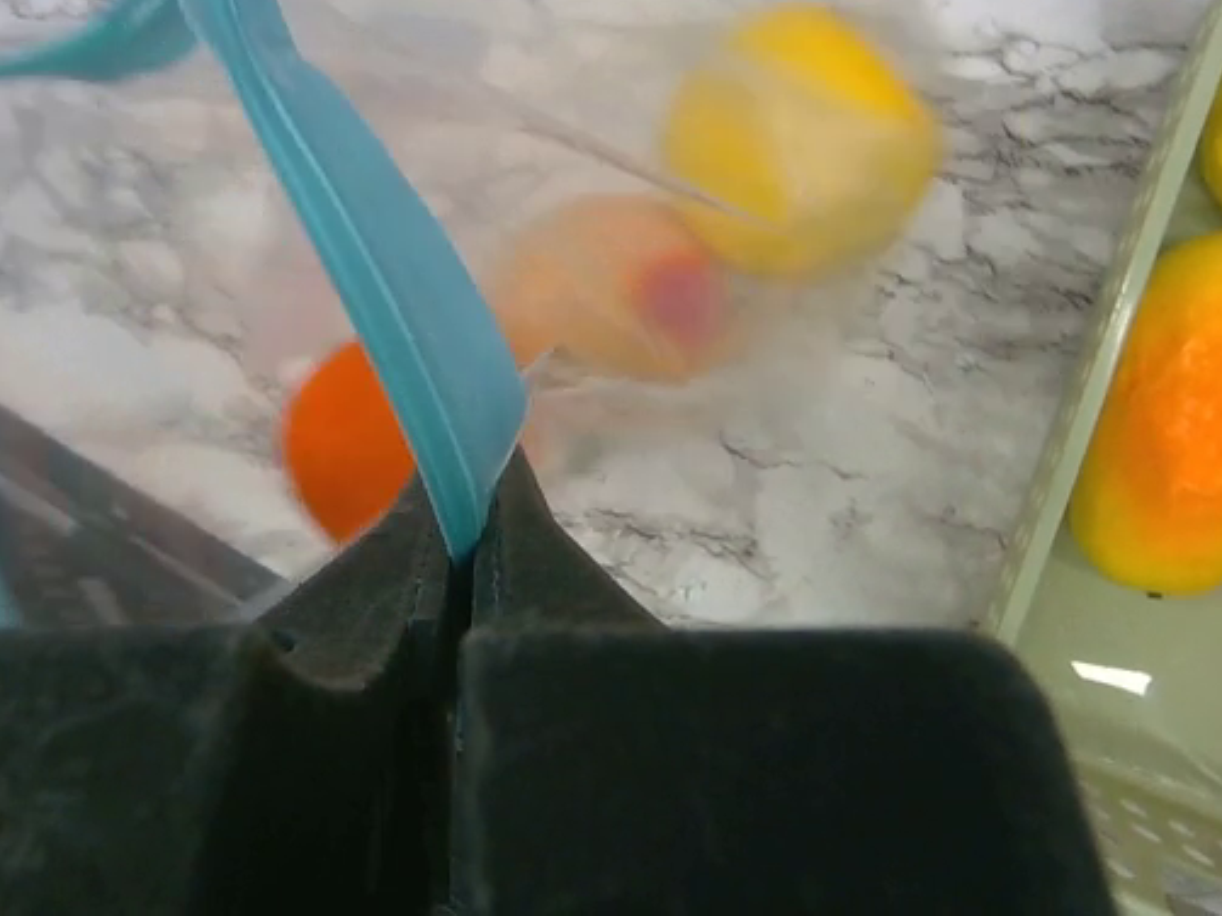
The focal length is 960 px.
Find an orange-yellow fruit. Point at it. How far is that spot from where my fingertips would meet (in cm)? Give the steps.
Where the fingertips would meet: at (485, 465), depth ≈ 14.9 cm
Orange-yellow fruit: at (1181, 496), depth ≈ 28.6 cm
Forward = object depth - fingertip depth = 28.6 - 14.9 = 13.7 cm
Right of the fingertips ≈ 20.6 cm
Down from the fingertips ≈ 2.8 cm
Straight-line distance = sqrt(forward^2 + right^2 + down^2) = sqrt(13.7^2 + 20.6^2 + 2.8^2) = 24.9 cm
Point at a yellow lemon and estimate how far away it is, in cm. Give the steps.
Pixel: (815, 149)
Edges: (705, 241), (885, 60)
Span in the image = sqrt((885 - 705)^2 + (241 - 60)^2) = 255 px
Physical span ≈ 9.6 cm
Depth = focal length * physical span / span in the image = 960 * 9.6 / 255 = 36.1 cm
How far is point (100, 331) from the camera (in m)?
0.496
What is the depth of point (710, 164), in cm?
38.0
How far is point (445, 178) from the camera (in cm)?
42.9
